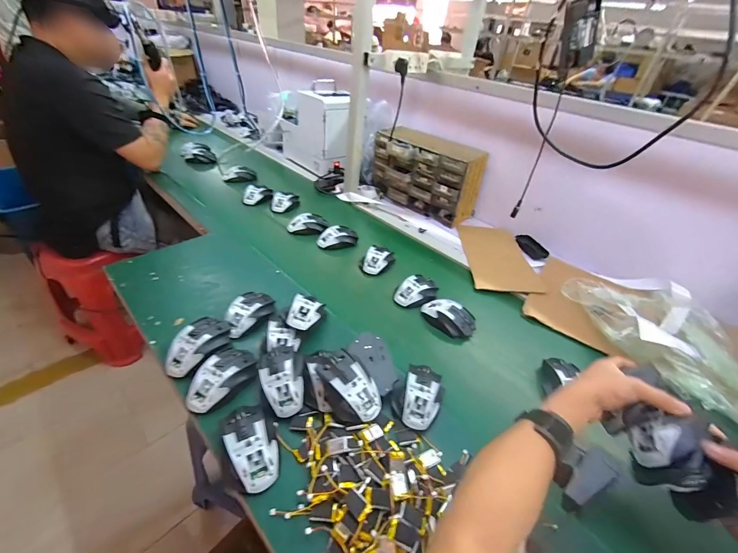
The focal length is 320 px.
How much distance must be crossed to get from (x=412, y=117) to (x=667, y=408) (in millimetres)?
1204

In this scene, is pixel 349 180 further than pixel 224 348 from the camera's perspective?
Yes

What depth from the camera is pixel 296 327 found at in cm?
58.2

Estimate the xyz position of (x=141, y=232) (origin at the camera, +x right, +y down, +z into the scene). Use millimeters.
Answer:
(-858, -166, 1220)

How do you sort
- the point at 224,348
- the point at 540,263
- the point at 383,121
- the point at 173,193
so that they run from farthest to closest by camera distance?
1. the point at 383,121
2. the point at 173,193
3. the point at 540,263
4. the point at 224,348

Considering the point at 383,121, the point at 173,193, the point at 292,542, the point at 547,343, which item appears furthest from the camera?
the point at 383,121

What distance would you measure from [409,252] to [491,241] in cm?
29.1

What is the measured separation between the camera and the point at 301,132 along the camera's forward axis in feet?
4.297

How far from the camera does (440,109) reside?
1.198m

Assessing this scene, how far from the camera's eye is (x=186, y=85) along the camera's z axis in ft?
6.813

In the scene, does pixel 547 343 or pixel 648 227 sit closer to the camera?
pixel 547 343

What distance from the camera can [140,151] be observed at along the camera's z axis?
43.16 inches

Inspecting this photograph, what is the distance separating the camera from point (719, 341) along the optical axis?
2.342 feet

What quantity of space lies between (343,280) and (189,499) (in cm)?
88.9

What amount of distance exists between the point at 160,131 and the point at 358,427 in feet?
3.986

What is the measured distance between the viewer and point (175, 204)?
3.341 feet

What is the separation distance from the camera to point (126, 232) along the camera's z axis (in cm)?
119.4

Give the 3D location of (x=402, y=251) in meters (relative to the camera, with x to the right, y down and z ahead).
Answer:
(0.092, -0.069, 0.904)

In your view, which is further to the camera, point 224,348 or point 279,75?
point 279,75

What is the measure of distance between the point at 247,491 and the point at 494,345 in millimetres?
514

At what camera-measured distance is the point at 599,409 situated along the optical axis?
404 millimetres

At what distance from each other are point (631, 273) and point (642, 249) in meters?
0.115

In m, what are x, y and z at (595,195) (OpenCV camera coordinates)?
(0.772, -0.277, 1.101)
